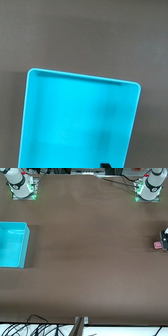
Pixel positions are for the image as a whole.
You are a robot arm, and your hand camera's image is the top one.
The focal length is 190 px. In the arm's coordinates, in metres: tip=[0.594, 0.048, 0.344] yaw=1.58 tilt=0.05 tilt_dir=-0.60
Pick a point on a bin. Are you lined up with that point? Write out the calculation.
Bin: at (77, 137)
Where the gripper would land: (56, 101)
Error right in the image ≈ 0.053 m
Error up in the image ≈ -0.095 m
Image right, in the arm's axes = (cos(yaw), sin(yaw)) = (cos(1.58), sin(1.58)) = (-0.009, 1.000)
Image up, in the arm's axes = (-sin(yaw), cos(yaw)) = (-1.000, -0.009)
Move = error right × image right + error up × image up = 0.053 × (-0.009, 1.000) + (-0.095) × (-1.000, -0.009) = (0.095, 0.054) m
New position = tip + move = (0.594, 0.048) + (0.095, 0.054) = (0.689, 0.102) m
Length of the move = √(0.095² + 0.054²) = 0.109 m
Lined up (within 0.02 m)? 0.109 ≥ 0.02, so no
